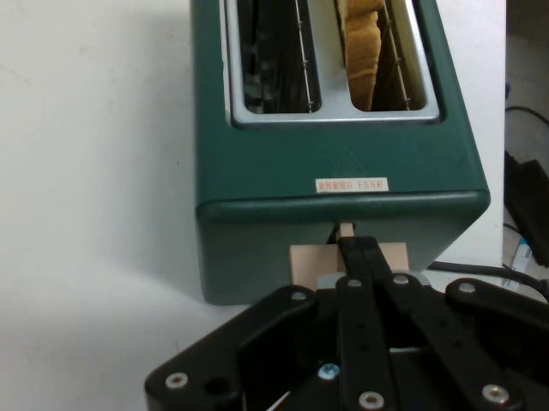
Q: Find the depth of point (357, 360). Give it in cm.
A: 10.6 cm.
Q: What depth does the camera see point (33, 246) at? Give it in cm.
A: About 35.3 cm from the camera.
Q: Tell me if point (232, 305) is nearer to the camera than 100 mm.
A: no
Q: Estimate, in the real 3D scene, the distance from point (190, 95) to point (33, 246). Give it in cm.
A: Just about 16.1 cm.
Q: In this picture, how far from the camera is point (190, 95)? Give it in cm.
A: 41.3 cm, roughly.
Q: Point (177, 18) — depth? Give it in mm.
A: Estimated at 444 mm.
